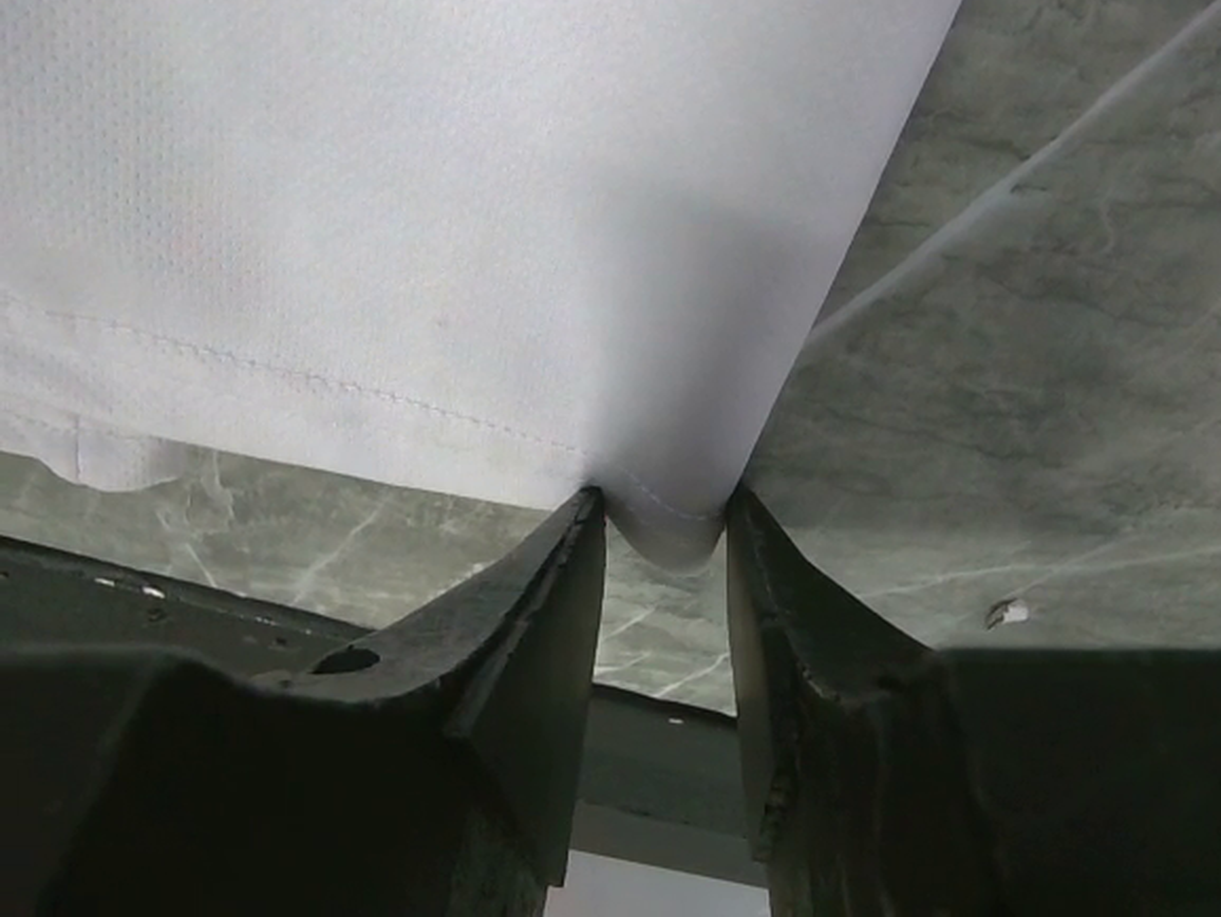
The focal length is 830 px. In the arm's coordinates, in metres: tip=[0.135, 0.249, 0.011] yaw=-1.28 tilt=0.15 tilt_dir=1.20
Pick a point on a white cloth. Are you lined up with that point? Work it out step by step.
White cloth: pixel (472, 197)
Going straight down, the gripper lands at: (664, 501)
Gap right in the image: about -0.024 m
Gap up in the image: about 0.060 m
Image right, in the arm's axes = (cos(yaw), sin(yaw)) = (cos(-1.28), sin(-1.28)) = (0.287, -0.958)
Image up, in the arm's axes = (-sin(yaw), cos(yaw)) = (0.958, 0.287)
Move = gap right * image right + gap up * image up = -0.024 * (0.287, -0.958) + 0.060 * (0.958, 0.287) = (0.051, 0.040) m
New position = tip + move = (0.135, 0.249) + (0.051, 0.040) = (0.186, 0.289) m
Length of the move = sqrt(0.051^2 + 0.040^2) = 0.065 m
Lined up (within 0.02 m)? 0.065 >= 0.02, so no
